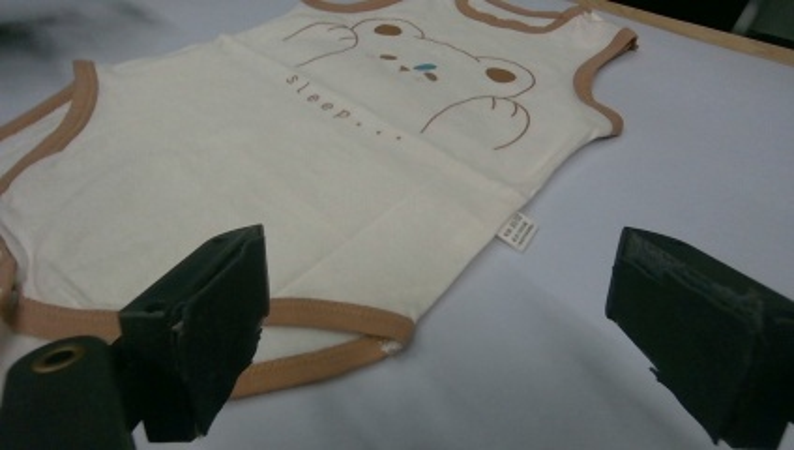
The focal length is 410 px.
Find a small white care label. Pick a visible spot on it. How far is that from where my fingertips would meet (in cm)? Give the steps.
Where the fingertips would meet: pixel (428, 248), depth: about 11.2 cm
Small white care label: pixel (517, 231), depth: about 18.1 cm
Forward = object depth - fingertip depth = 18.1 - 11.2 = 6.9 cm
Right of the fingertips: about 4.5 cm
Down from the fingertips: about -0.3 cm
Total distance = sqrt(forward^2 + right^2 + down^2) = sqrt(6.9^2 + 4.5^2 + (-0.3)^2) = 8.2 cm
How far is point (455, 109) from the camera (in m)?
0.250
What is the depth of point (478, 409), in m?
0.129
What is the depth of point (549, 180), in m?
0.204
